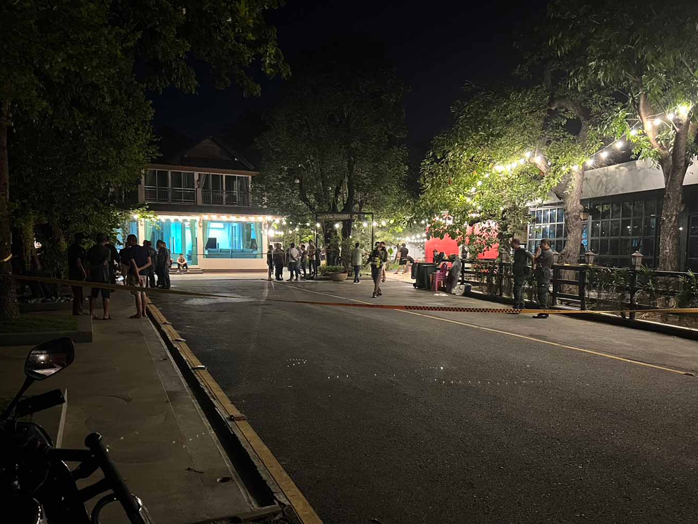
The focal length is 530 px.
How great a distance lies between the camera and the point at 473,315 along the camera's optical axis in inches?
520

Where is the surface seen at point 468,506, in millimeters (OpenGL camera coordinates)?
(812, -1664, -3603)

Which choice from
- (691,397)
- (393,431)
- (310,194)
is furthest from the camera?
(310,194)

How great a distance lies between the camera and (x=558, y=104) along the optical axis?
17.5 metres

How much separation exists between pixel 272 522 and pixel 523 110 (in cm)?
1618

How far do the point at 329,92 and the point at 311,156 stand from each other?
3909 millimetres

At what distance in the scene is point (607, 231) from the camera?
898 inches

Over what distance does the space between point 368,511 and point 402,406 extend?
7.31 feet

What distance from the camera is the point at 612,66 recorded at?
11412 millimetres

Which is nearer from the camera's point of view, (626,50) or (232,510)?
(232,510)

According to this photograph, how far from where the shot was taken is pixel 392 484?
12.9 ft

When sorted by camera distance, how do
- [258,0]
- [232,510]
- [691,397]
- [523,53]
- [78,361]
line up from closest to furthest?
[232,510] < [691,397] < [78,361] < [258,0] < [523,53]

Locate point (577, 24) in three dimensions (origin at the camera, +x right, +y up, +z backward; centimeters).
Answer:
(530, 548, -1224)

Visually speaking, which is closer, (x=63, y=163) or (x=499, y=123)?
(x=63, y=163)

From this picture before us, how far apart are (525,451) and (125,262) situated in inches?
401

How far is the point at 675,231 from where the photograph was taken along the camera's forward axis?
550 inches

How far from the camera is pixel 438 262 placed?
20643 mm

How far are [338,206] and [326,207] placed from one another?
1.53 metres

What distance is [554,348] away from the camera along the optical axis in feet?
29.6

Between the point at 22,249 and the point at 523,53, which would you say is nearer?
the point at 22,249

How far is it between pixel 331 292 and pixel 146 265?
8.16 m

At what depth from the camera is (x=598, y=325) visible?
11874 mm

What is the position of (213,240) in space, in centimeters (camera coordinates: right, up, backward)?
(-896, 141, -3533)
